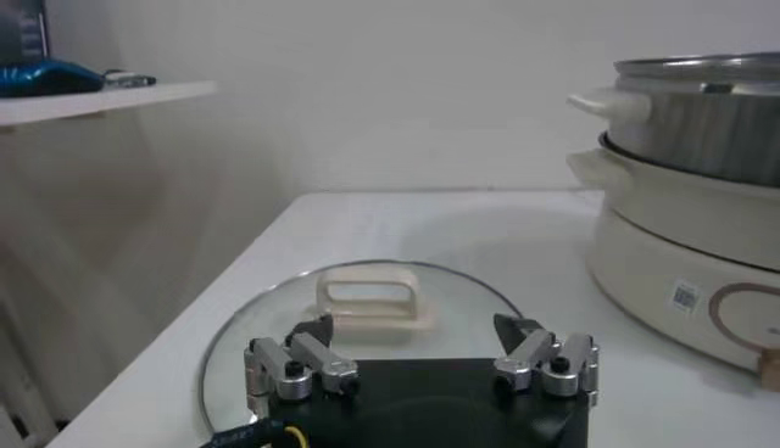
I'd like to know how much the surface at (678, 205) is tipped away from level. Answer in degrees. 86
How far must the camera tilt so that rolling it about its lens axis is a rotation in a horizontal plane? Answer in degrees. 67
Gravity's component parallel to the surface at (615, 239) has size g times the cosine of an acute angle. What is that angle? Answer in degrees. 1
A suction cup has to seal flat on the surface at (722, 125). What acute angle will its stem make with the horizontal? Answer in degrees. 3
